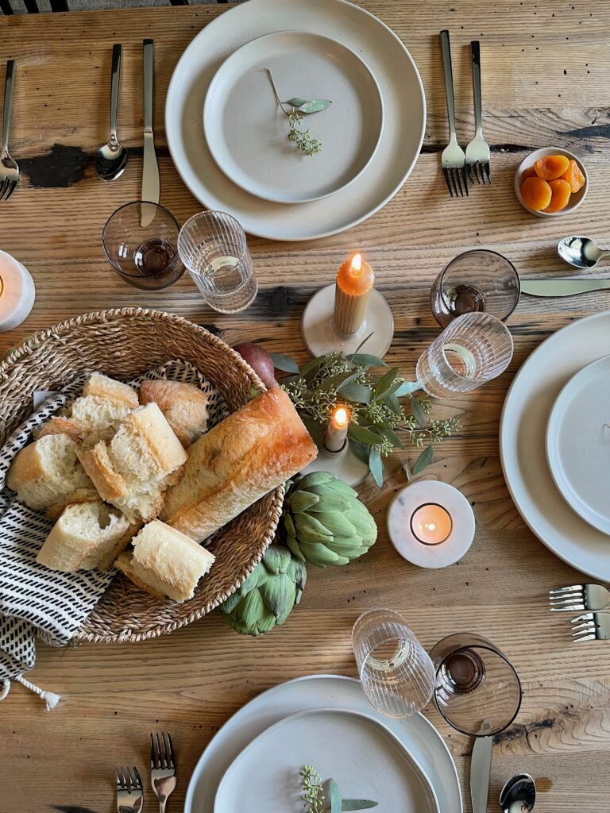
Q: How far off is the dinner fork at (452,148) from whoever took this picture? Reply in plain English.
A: The camera is 996mm from the dinner fork at (452,148).
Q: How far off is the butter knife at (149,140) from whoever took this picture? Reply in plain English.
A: The camera is 990mm from the butter knife at (149,140).
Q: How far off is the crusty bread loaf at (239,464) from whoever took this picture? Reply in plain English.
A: The camera is 802mm from the crusty bread loaf at (239,464).
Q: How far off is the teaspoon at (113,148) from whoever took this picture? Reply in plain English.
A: The camera is 991mm from the teaspoon at (113,148).
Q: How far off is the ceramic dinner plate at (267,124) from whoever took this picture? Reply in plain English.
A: The camera is 995mm from the ceramic dinner plate at (267,124).
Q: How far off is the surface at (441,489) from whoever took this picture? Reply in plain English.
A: The camera is 930mm from the surface at (441,489).
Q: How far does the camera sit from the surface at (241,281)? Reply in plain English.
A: 943mm or so.
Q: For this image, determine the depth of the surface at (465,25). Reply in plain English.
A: The camera is 1024mm from the surface at (465,25).
